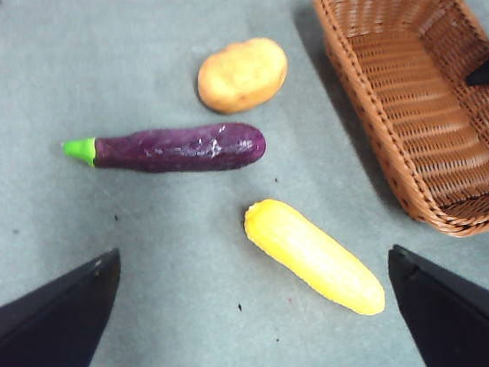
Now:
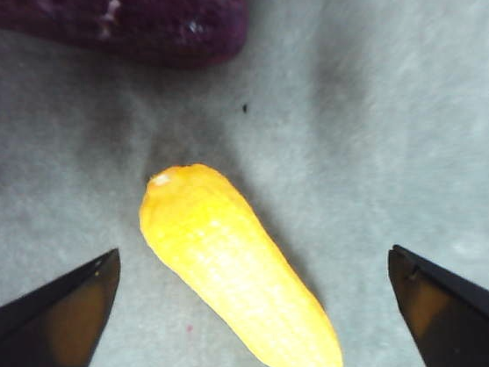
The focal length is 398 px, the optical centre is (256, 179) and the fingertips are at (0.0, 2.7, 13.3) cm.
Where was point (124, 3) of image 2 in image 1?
[218, 141]
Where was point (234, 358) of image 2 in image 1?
[323, 315]
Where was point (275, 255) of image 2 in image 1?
[327, 238]
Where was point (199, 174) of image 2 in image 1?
[268, 201]
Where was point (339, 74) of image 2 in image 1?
[314, 154]
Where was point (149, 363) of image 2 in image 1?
[275, 324]
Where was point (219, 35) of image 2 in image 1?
[256, 144]
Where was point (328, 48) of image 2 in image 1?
[304, 145]
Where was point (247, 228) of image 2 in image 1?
[305, 225]
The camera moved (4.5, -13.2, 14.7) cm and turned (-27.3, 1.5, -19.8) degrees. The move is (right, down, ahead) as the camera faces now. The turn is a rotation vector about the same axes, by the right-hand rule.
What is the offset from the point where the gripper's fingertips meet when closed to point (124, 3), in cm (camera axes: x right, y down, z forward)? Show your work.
Same point in image 1: (218, 141)
Lens distortion: small
With the camera's turn undone = (218, 141) rotated by (27.3, -1.5, 19.8) degrees = (255, -89)
Disparity in x = 255 - 124 = 131 px
Pixels from centre = 255 - 256 = -1 px
Depth = (focal length * move right - pixels from centre * move ahead) / disparity = (398 * 4.5 - (-1) * 14.7) / 131 = (1791 - (-14.7)) / 131 = 1805.7 / 131 = 13.8 cm
Right of the camera = (x - centre x) * depth / focal length = (124 - 256) * 13.8 / 398 = -4.6 cm
Down from the camera = (y - centre y) * depth / focal length = (3 - 179) * 13.8 / 398 = -6.1 cm
Offset = (right, down, depth) - fingertips = (-4.6, -6.1, 13.8) - (0.0, 2.7, 13.3) = (-4.6, -8.8, 0.5) cm
Between the fingers? no
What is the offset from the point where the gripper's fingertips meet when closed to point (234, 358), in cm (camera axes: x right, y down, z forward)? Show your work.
Same point in image 1: (323, 315)
Lens distortion: small
With the camera's turn undone = (323, 315) rotated by (27.3, -1.5, 19.8) degrees = (294, 136)
Disparity in y = 136 - 358 = -222 px
Pixels from centre = 136 - 179 = -43 px
Depth = (focal length * move down - pixels from centre * move ahead) / disparity = (398 * (-13.2) - (-43) * 14.7) / (-222) = (-5253.6 - (-632.1)) / (-222) = -4621.5 / (-222) = 20.8 cm
Right of the camera = (x - centre x) * depth / focal length = (234 - 256) * 20.8 / 398 = -1.1 cm
Down from the camera = (y - centre y) * depth / focal length = (358 - 179) * 20.8 / 398 = 9.4 cm
Offset = (right, down, depth) - fingertips = (-1.1, 9.4, 20.8) - (0.0, 2.7, 13.3) = (-1.1, 6.7, 7.5) cm
Between the fingers? no
